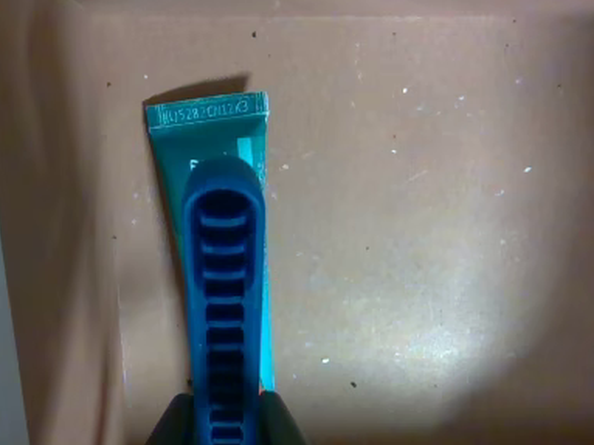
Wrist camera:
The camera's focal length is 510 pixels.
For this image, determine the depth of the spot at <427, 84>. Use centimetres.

Roughly 15.8 cm from the viewpoint.

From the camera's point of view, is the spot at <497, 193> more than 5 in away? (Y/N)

Y

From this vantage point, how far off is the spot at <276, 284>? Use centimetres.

Its depth is about 16.6 cm.

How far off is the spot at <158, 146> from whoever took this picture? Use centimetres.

Its depth is about 14.5 cm.

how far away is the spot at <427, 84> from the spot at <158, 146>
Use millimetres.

My estimate is 82 mm.

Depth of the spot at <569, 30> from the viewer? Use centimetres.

Depth: 16.0 cm.

